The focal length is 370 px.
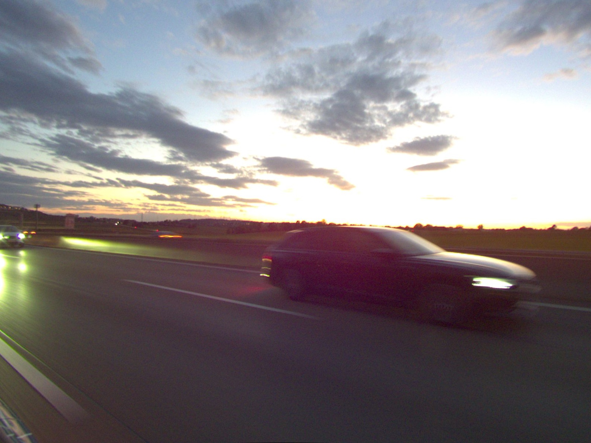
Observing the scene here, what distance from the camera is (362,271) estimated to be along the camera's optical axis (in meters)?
6.50

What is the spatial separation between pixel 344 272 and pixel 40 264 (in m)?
13.9

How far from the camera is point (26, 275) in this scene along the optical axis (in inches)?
445

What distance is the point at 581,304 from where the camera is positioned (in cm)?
682

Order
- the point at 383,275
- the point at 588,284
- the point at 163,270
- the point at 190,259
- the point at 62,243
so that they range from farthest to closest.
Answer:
the point at 62,243 > the point at 190,259 > the point at 163,270 > the point at 588,284 > the point at 383,275

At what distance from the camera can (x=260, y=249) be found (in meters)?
8.01

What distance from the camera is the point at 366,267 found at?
21.6 ft

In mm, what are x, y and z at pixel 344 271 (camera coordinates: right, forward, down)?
(849, 6469, 845)

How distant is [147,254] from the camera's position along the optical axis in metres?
18.1

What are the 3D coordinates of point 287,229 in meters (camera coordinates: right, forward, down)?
(-0.17, 8.34, 0.17)

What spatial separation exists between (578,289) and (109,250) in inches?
836

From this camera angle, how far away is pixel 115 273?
38.7 ft

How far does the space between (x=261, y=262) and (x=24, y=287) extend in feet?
20.3

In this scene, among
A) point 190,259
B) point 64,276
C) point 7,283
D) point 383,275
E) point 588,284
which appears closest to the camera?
point 383,275

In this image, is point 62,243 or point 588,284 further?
point 62,243

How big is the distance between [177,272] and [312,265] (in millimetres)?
6325

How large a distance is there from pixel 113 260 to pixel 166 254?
2.26 m

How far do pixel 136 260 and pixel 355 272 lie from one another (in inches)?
496

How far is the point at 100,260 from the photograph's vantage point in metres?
16.5

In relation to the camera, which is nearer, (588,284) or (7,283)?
(588,284)

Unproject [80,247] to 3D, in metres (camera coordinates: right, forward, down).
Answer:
(-14.07, 23.85, 1.63)

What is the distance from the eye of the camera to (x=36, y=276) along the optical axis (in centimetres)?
1124

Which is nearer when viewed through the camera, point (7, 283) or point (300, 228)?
point (300, 228)
